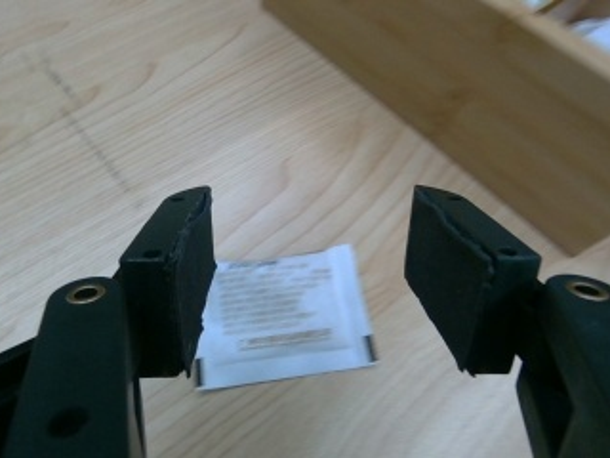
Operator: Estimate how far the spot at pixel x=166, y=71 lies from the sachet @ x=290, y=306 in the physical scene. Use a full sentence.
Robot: The segment joining the sachet @ x=290, y=306 and the spot at pixel x=166, y=71 has a length of 15 cm.
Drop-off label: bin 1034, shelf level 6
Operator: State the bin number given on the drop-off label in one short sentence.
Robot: The bin number is 1034.
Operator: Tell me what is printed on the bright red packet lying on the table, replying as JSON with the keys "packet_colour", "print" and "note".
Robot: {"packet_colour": "white", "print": "lines of small text, too blurry to read", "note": "The packet on the table is white, not bright red."}
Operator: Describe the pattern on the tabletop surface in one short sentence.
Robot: It has a pale wood-grain pattern with fine streaks.
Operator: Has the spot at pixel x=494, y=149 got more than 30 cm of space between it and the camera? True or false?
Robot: false
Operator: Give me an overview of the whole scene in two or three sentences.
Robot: Two black gripper fingers reach in from the left and right, with a flat white printed packet lying on the surface beyond them. The surface is light wood, and part of a wooden box or tray is visible at the upper right. The picture is a little blurry.
